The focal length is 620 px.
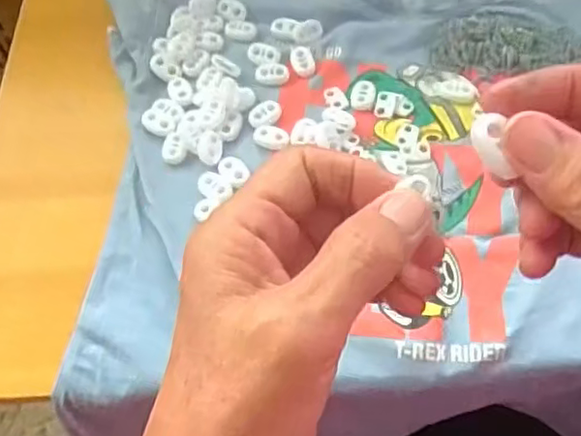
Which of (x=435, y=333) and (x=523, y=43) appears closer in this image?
(x=435, y=333)

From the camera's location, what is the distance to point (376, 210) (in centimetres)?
19.3

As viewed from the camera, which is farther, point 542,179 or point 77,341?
point 77,341

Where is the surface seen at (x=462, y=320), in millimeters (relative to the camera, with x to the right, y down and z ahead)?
(90, 53, 319)

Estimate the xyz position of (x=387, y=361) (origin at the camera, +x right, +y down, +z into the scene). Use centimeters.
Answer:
(4.9, 7.3, 31.1)

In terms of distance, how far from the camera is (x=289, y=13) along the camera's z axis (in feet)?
1.422

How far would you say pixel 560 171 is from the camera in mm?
184

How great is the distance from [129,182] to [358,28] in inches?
7.40

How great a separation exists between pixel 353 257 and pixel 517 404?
25.9cm

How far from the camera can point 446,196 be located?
14.02 inches

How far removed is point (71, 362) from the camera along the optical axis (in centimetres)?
31.6

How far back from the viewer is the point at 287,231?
20.6cm

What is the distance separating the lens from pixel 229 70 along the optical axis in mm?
412

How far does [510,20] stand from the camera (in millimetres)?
417

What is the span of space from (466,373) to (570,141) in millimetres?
158

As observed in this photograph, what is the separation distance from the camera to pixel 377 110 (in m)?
0.392

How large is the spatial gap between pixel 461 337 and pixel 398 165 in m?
0.110

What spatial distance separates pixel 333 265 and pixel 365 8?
305 millimetres

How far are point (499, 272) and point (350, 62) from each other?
17.4 cm

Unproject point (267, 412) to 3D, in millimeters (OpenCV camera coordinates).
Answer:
(-6, 52, 164)

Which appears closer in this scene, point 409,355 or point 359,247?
point 359,247

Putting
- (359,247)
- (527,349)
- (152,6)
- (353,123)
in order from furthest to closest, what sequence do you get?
1. (152,6)
2. (353,123)
3. (527,349)
4. (359,247)

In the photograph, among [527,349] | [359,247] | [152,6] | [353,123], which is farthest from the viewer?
[152,6]
